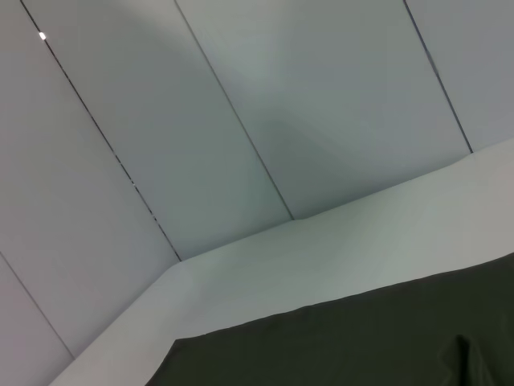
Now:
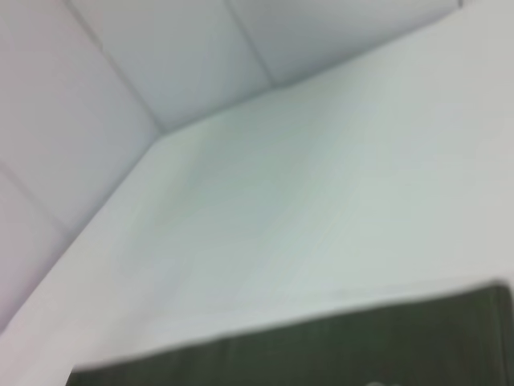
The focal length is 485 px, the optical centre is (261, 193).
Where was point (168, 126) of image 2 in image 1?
[184, 254]
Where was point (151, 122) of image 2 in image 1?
[168, 249]
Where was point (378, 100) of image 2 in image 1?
[397, 229]
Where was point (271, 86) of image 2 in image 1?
[290, 218]
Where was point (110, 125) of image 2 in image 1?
[128, 248]
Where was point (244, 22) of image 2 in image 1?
[268, 157]
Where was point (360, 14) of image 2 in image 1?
[376, 155]
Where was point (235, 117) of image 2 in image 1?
[253, 245]
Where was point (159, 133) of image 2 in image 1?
[174, 261]
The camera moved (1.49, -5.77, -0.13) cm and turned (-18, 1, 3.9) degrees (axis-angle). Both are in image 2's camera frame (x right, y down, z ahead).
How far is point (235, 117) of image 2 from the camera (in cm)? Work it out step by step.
Same point in image 1: (253, 245)
Lens distortion: small
Without the rotation = (253, 245) rotated by (18, -1, -3.9) degrees = (243, 92)
Shift in y = 92 - 117 = -25 px
Pixels from centre = 92 - 193 = -101 px
Depth = (focal length × move down - pixels from centre × move ahead) / shift = (485 × (-5.77) - (-101) × (-0.13)) / (-25) = (-2798.45 - 13.13) / (-25) = -2811.58 / (-25) = 112.5 cm
